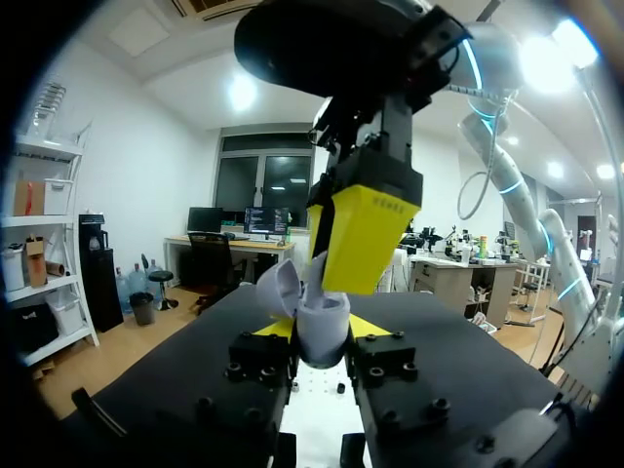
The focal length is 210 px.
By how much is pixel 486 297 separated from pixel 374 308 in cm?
159.0

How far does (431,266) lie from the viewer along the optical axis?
144.6 centimetres

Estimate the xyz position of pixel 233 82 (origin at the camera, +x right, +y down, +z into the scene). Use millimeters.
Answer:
(-976, -1738, 1635)

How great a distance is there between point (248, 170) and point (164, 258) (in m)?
1.86

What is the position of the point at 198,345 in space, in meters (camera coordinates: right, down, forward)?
(-0.220, 0.192, 0.282)

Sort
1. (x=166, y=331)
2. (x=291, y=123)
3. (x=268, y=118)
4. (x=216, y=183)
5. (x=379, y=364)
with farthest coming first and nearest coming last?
(x=216, y=183) → (x=291, y=123) → (x=268, y=118) → (x=166, y=331) → (x=379, y=364)

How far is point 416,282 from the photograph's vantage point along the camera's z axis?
1.69 metres

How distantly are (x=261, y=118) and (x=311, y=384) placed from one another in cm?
315.7

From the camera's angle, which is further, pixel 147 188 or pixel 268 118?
pixel 268 118

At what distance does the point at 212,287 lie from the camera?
2595 mm

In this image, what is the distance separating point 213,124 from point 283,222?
2.01 m

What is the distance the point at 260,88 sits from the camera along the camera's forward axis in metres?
1.83

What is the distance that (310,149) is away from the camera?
9.592 ft

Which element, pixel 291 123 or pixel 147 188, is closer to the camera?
pixel 147 188

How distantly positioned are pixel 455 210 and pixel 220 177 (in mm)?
3700

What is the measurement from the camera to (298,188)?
2.99m

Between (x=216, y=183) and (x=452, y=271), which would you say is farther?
(x=216, y=183)

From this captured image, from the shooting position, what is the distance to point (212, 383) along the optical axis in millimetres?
200

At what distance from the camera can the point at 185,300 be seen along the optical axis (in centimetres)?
199.2

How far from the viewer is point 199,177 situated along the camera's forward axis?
2738 mm

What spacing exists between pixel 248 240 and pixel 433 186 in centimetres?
255.1

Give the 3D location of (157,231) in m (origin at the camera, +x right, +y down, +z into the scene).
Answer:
(-2.050, -0.088, 1.969)

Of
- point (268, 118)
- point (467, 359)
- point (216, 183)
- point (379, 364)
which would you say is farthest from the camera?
point (216, 183)
